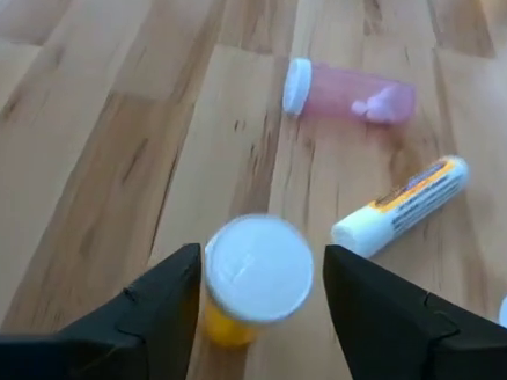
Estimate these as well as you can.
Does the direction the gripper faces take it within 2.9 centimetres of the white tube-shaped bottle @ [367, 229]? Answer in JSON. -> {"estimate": false}
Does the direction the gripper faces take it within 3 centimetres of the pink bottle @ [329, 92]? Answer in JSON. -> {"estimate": false}
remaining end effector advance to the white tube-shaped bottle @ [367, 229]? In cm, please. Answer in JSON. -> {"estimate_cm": 4.0}
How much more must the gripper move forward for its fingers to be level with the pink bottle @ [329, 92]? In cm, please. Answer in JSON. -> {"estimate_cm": 10.2}
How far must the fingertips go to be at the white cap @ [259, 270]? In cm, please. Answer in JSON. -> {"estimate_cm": 2.2}
